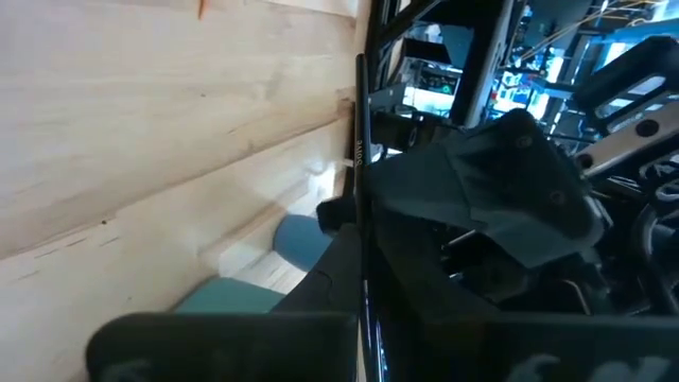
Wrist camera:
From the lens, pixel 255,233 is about 15.5 inches away.
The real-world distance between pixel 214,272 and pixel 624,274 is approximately 12.7 inches.
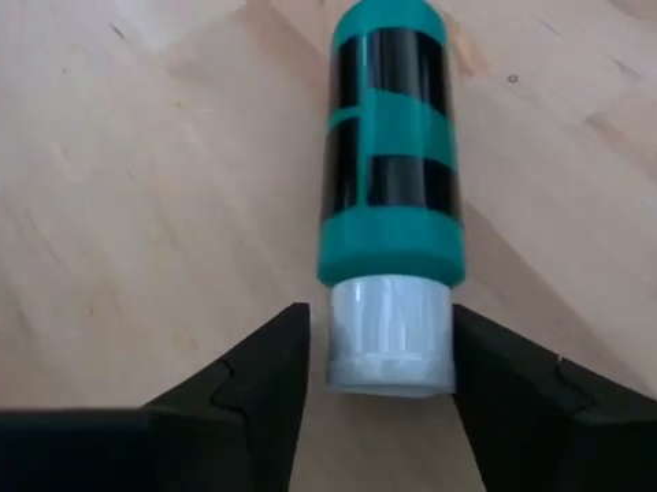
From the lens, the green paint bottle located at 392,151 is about 3.7 inches away.
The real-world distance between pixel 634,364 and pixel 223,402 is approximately 3.9 inches.
